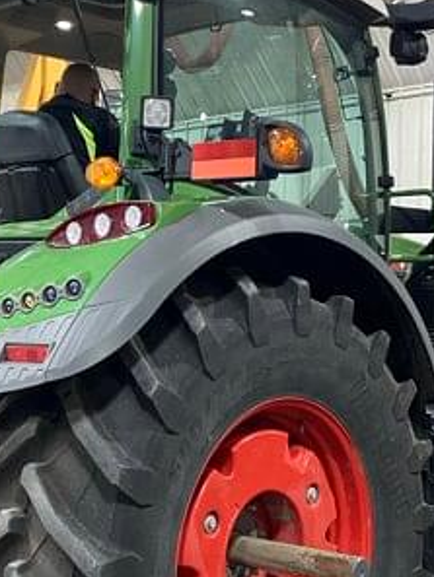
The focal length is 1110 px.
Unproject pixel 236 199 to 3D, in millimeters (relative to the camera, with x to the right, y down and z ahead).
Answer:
(49, -225, 2841)

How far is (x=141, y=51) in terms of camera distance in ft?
9.52

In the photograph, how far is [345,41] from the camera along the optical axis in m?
3.69

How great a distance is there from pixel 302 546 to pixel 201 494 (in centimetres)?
30

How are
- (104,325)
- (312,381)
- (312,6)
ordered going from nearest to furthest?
(104,325) → (312,381) → (312,6)

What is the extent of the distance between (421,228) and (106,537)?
6.84 ft

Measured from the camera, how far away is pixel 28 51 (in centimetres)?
358

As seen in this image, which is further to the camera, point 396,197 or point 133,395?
point 396,197

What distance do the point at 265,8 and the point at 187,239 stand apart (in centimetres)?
116

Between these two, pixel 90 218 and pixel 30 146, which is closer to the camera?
pixel 90 218

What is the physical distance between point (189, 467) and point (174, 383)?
19 centimetres

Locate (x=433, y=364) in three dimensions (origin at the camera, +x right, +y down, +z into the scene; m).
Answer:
(0.64, 0.23, 3.29)

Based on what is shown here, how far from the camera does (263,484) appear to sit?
2.74 metres

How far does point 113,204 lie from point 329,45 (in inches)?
53.2

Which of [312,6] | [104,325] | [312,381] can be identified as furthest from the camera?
[312,6]

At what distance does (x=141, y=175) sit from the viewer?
2.81m

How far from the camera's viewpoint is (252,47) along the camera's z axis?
131 inches

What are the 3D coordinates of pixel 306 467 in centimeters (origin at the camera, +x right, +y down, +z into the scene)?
(23, 47, 288)

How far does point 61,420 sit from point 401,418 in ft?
3.45

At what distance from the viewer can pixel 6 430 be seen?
2.44m

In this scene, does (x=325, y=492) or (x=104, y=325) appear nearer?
(x=104, y=325)

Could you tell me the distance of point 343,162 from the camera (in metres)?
3.69

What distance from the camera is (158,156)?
2.84 meters
